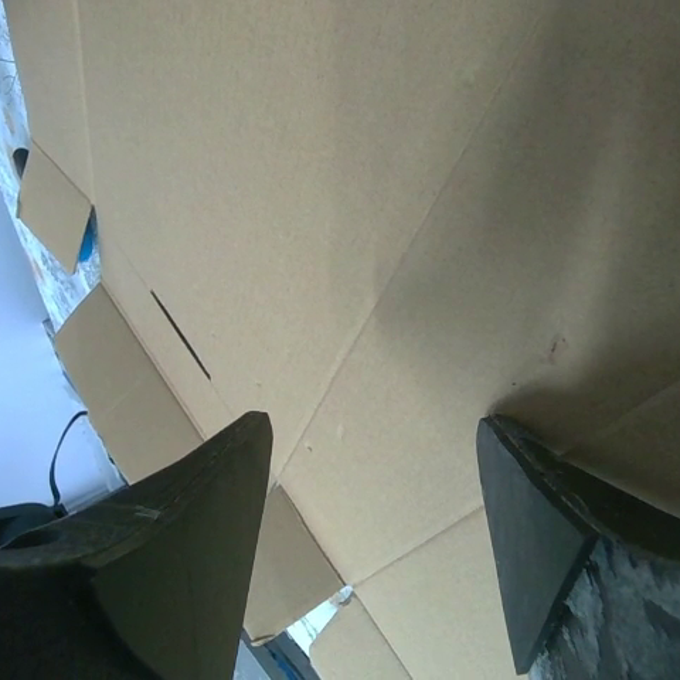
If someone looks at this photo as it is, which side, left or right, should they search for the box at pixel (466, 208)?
right

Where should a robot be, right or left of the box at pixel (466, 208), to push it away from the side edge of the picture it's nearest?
right

